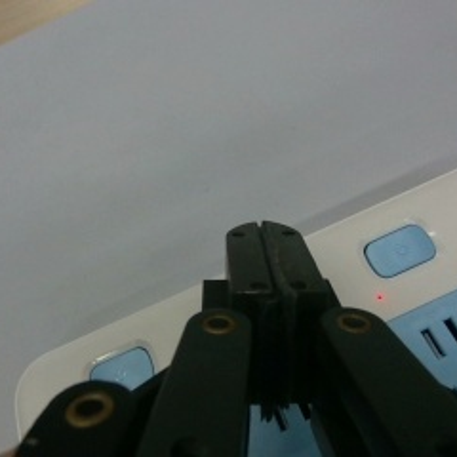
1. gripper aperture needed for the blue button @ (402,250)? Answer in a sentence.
The estimated width of the blue button @ (402,250) is 0.011 m.
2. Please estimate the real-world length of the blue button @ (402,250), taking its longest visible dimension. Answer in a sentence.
Measured end to end, the blue button @ (402,250) is approximately 0.019 m.
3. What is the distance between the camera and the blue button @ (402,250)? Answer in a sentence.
The photo places the blue button @ (402,250) at a depth of 0.114 m.
